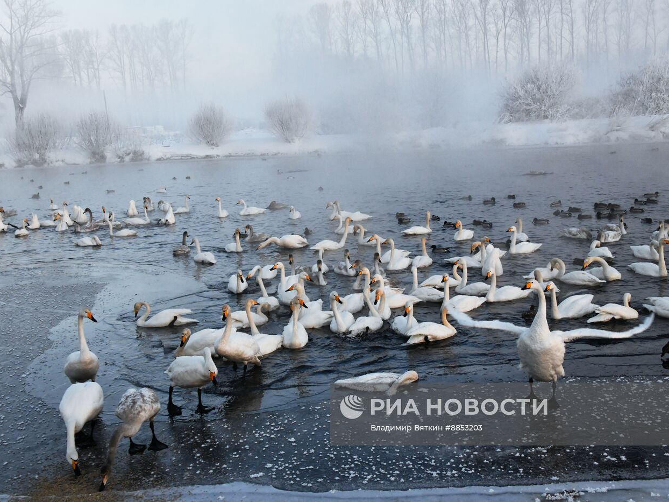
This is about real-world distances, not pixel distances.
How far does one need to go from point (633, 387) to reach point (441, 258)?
255 inches

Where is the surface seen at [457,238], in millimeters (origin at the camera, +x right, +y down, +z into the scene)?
(2879, -289, 13982)

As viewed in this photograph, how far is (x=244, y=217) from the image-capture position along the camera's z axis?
20026 mm

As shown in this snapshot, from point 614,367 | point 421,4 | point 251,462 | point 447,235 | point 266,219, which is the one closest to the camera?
point 251,462

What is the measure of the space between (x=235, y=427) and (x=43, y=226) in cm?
1646

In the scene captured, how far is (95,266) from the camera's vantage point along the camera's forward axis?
1382cm

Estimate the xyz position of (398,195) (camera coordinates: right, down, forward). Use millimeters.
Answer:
(2410, -2116, 22659)

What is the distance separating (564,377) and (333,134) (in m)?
51.3

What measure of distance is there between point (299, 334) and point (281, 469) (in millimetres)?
2746

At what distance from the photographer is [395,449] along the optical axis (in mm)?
5496

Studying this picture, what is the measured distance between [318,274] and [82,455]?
238 inches

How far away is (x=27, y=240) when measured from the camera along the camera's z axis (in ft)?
57.8

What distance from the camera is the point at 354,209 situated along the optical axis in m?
19.8

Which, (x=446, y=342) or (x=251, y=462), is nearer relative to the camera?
(x=251, y=462)

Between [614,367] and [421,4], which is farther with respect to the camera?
[421,4]

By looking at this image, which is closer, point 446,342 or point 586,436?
point 586,436

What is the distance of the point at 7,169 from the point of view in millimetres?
48994

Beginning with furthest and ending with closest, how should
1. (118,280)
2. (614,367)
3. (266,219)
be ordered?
(266,219) > (118,280) > (614,367)

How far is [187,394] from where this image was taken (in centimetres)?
682

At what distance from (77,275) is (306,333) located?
7.13m

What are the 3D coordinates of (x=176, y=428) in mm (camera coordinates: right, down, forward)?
(-1587, 1779, 6004)

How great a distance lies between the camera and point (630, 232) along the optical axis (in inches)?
566

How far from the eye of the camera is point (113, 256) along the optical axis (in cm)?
1492
